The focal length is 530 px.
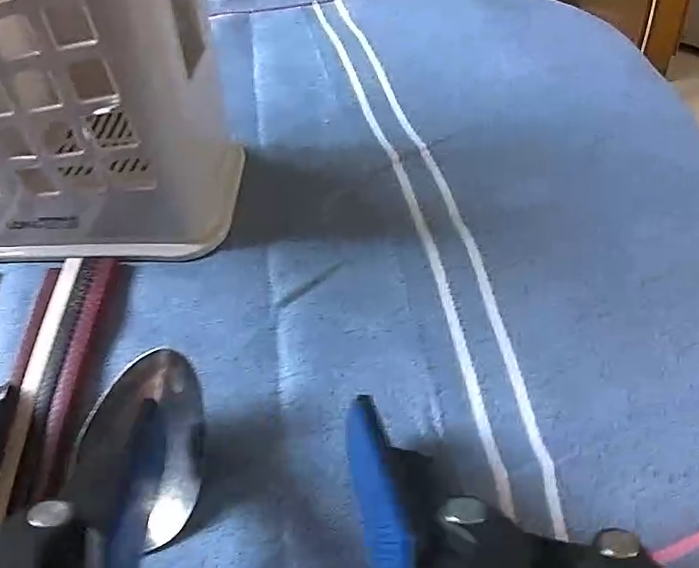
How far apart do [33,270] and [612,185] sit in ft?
0.748

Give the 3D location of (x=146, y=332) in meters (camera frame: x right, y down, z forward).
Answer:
(-0.062, 0.015, 0.156)

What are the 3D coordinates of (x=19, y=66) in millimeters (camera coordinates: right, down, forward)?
(-83, -57, 109)

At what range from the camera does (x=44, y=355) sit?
0.145 meters

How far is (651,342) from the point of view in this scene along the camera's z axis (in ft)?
0.495

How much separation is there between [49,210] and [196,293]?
5.8 cm

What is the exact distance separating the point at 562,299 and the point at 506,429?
50mm

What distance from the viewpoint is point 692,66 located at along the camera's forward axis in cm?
130.6

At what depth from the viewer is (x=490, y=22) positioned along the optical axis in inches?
10.43

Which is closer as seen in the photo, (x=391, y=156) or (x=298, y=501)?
(x=298, y=501)

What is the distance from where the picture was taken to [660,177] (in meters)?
0.198

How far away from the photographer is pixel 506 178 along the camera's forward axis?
0.196 m

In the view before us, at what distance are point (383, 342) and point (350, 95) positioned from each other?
0.128 meters

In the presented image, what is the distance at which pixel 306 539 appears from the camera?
11.8 cm

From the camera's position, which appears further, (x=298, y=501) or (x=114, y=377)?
(x=114, y=377)

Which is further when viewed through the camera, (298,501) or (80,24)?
(298,501)

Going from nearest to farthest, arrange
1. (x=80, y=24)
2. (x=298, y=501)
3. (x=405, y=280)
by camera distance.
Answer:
(x=80, y=24) < (x=298, y=501) < (x=405, y=280)

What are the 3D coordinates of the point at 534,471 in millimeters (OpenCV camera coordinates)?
(50, 48, 128)

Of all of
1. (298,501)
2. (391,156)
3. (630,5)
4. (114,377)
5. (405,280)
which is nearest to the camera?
(298,501)

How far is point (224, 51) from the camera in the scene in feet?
0.860

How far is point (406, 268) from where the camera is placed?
0.558 ft

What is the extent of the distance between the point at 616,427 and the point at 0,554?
5.81 inches
